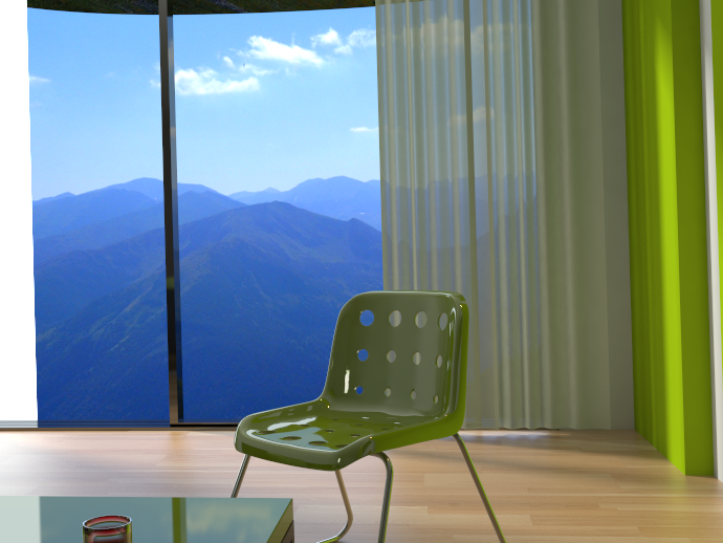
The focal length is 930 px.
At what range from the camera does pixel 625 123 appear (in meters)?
4.42

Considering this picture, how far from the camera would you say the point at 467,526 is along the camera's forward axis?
2.95m

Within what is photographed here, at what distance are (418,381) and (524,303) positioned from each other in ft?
6.33

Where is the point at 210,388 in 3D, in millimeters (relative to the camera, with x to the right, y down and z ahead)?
(-1767, 1361, 10795)

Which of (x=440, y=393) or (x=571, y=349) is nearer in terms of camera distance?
(x=440, y=393)

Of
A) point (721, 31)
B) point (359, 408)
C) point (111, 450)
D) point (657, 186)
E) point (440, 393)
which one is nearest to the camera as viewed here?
point (440, 393)

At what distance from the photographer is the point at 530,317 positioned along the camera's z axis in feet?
14.2

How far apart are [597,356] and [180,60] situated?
7.66 meters

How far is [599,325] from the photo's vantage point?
4.32 meters

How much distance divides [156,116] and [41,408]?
3.55m

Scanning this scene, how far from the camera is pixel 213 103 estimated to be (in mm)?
10724

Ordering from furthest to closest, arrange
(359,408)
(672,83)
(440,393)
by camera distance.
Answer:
1. (672,83)
2. (359,408)
3. (440,393)

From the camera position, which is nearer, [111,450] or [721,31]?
[721,31]

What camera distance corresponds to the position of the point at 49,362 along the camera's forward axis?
10.3 metres

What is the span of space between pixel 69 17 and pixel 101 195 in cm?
205

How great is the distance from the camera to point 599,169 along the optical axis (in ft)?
14.1

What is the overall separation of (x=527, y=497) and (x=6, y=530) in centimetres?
198

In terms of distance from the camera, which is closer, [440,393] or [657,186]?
[440,393]

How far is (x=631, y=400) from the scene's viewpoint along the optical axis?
4.45 metres

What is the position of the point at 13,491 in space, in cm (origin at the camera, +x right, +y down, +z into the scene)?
(-132, 83, 347)

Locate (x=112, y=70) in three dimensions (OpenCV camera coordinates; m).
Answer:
(-2.87, -2.31, 10.51)

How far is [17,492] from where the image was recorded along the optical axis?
3454mm

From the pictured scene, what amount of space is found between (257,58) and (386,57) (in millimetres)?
6644
